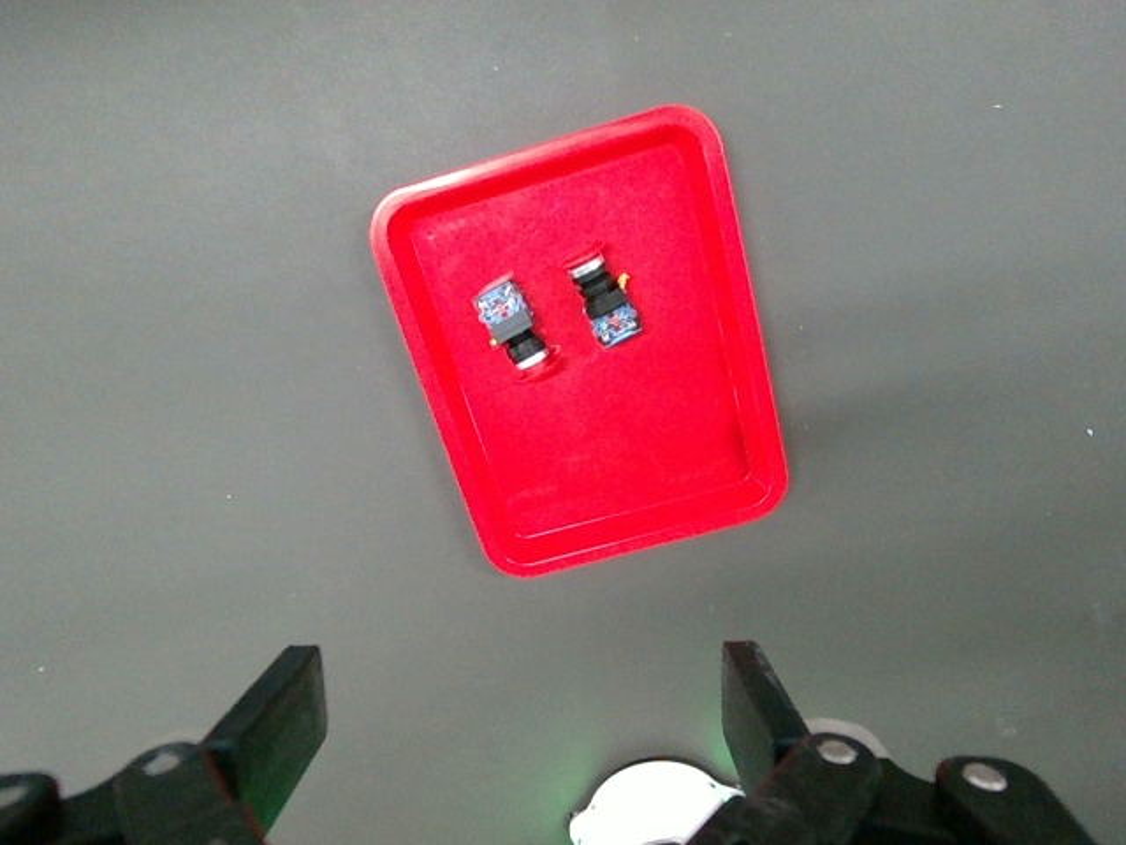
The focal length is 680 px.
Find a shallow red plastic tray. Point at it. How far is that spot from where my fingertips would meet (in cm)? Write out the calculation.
Where the fingertips would meet: pixel (525, 688), depth ≈ 16.4 cm
Shallow red plastic tray: pixel (643, 444), depth ≈ 57.4 cm
Ahead = object depth - fingertip depth = 57.4 - 16.4 = 41.0 cm
Right of the fingertips ≈ 7.3 cm
Down from the fingertips ≈ -5.0 cm
Straight-line distance = √(ahead² + right² + down²) = √(41.0² + 7.3² + (-5.0)²) = 41.9 cm
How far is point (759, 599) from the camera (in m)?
0.62
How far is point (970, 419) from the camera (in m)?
0.57
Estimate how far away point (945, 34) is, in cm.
47.9
